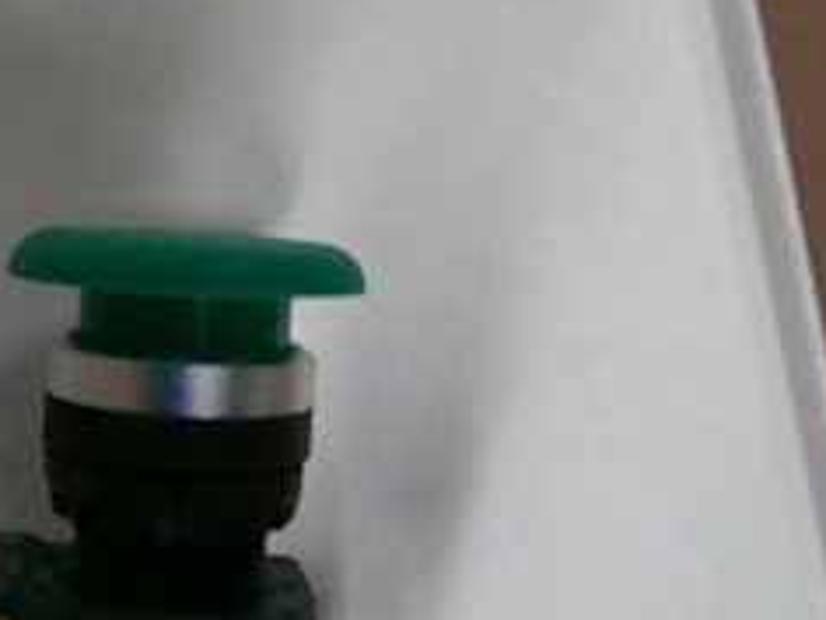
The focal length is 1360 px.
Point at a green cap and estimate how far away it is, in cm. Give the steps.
Location: (173, 292)
Edge pixels: (180, 358), (188, 232)
Apparent span = √((188 − 180)² + (358 − 232)²) = 126 px
Physical span ≈ 1.3 cm
Depth = focal length × physical span / apparent span = 1360 × 1.3 / 126 = 14.0 cm
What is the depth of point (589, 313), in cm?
19.1
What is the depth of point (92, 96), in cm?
18.2
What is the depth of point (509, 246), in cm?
19.0
